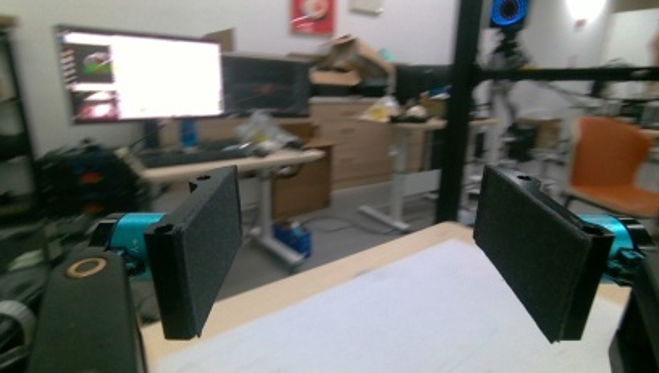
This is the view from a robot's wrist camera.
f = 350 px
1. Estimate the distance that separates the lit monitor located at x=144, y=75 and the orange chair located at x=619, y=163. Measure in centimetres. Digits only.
248.5
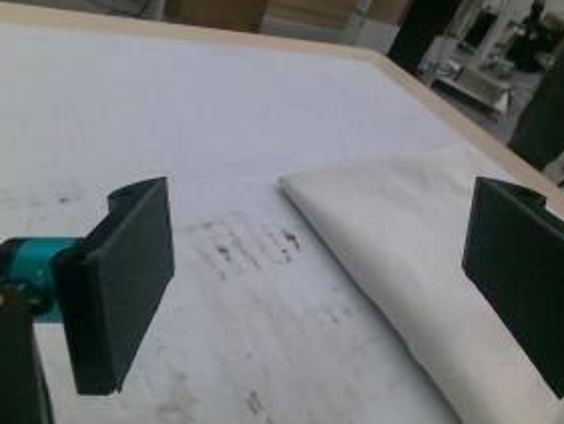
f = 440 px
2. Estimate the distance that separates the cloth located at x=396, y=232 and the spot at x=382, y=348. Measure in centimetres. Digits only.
7.7
